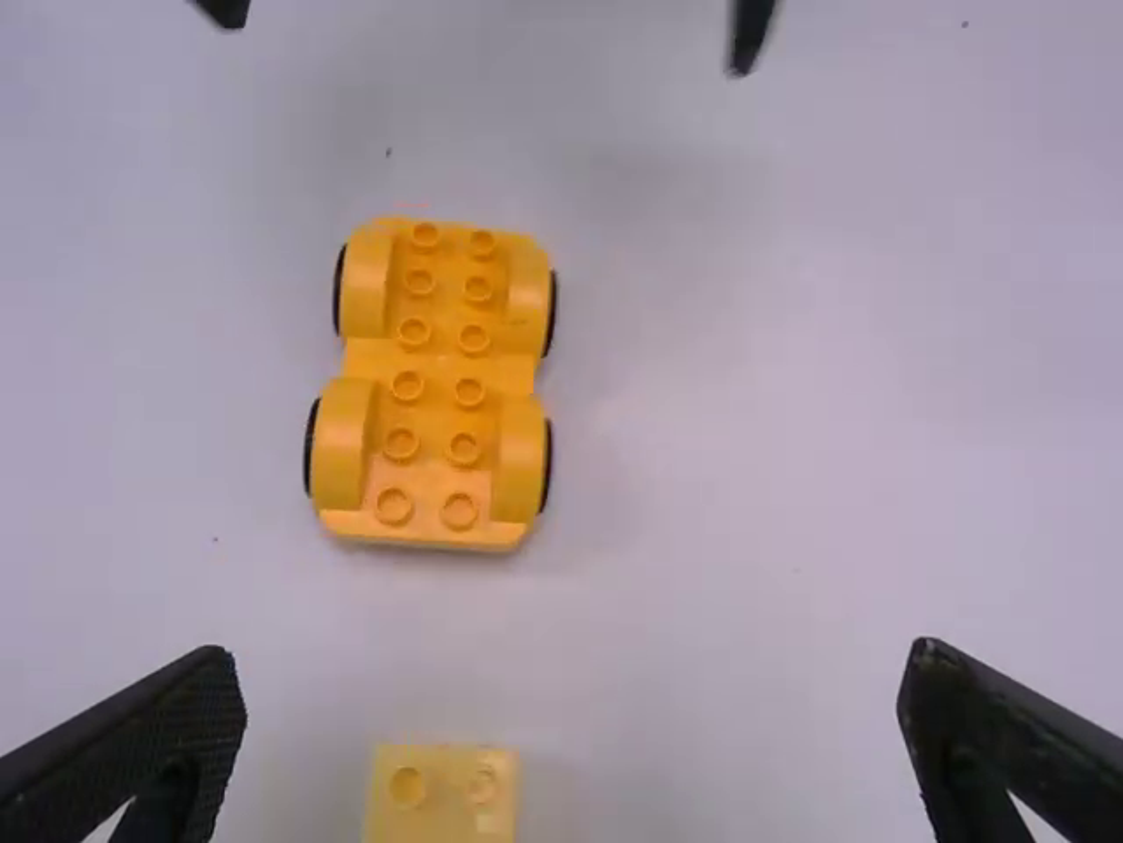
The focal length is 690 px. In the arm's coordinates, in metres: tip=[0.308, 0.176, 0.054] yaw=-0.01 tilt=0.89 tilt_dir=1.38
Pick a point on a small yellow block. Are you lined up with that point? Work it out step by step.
Small yellow block: at (443, 796)
Spot straight below the gripper: (497, 708)
Offset right in the image ≈ -0.014 m
Offset up in the image ≈ -0.018 m
Image right, in the arm's axes = (cos(yaw), sin(yaw)) = (cos(-0.01), sin(-0.01)) = (1.000, -0.010)
Image up, in the arm's axes = (-sin(yaw), cos(yaw)) = (0.010, 1.000)
Move = offset right * image right + offset up * image up = -0.014 * (1.000, -0.010) + (-0.018) * (0.010, 1.000) = (-0.014, -0.018) m
Goal = tip + move = (0.308, 0.176) + (-0.014, -0.018) = (0.294, 0.158) m
Distance to move = sqrt((-0.014)^2 + (-0.018)^2) = 0.023 m
Lined up (within 0.02 m)? 0.023 >= 0.02, so no
